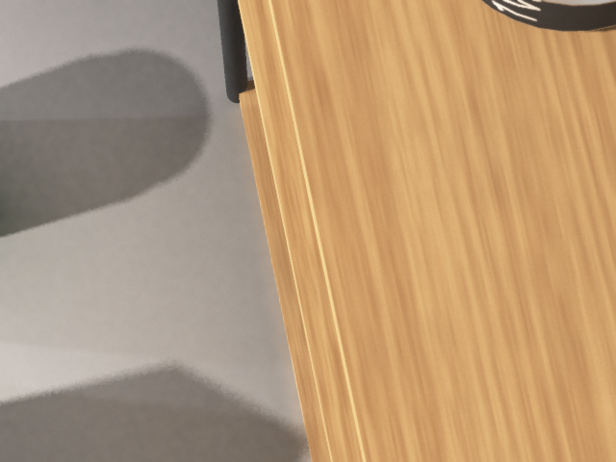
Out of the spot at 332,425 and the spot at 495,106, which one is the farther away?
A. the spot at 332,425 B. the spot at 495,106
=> A.
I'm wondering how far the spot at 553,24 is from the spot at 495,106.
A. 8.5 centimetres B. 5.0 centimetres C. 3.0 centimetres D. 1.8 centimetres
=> C.
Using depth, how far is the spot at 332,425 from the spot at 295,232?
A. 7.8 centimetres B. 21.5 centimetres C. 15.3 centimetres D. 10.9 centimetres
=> A.
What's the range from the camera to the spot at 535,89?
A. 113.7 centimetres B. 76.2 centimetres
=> B.
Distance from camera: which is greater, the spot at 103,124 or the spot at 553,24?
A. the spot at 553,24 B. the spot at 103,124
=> B.
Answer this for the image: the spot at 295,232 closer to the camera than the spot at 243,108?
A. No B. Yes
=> B.
